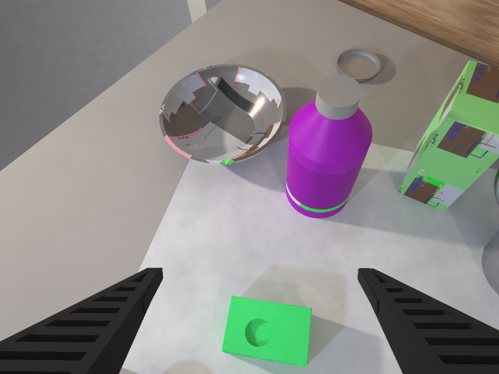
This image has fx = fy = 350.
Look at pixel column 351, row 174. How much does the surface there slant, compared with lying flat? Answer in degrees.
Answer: 90°
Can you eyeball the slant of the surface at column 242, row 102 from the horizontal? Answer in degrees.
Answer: 38°
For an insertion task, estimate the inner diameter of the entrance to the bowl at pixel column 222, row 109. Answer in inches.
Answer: 5 in
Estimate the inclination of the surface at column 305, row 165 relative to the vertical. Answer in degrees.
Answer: 0°
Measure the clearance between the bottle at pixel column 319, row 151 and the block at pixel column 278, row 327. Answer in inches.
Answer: 4 in
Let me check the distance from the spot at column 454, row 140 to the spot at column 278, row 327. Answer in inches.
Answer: 8 in
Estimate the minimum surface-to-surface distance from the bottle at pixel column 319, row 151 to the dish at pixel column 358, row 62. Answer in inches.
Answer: 5 in
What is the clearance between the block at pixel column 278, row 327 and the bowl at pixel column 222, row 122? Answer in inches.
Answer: 5 in
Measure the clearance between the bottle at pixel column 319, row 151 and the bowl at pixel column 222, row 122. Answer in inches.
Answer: 1 in
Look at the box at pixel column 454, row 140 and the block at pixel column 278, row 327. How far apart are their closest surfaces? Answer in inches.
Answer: 6 in
